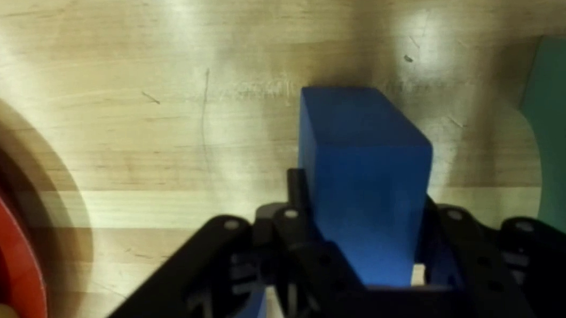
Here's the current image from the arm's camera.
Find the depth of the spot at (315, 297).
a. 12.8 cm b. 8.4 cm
b. 8.4 cm
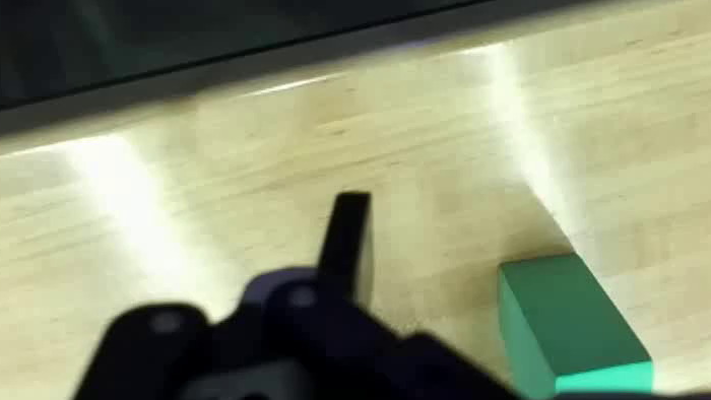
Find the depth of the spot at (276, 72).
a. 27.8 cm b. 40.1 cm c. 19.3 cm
a. 27.8 cm
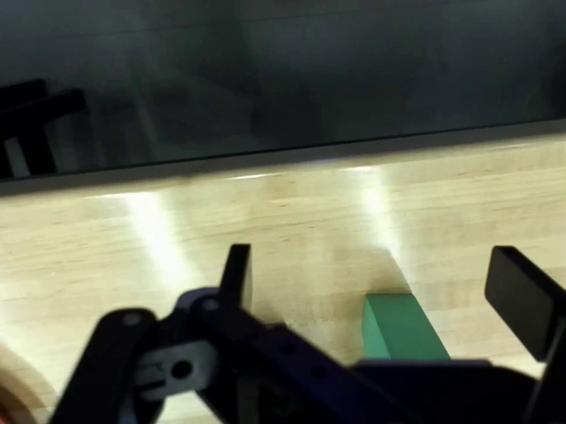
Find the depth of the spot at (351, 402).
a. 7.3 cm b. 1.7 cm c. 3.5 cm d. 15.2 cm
a. 7.3 cm
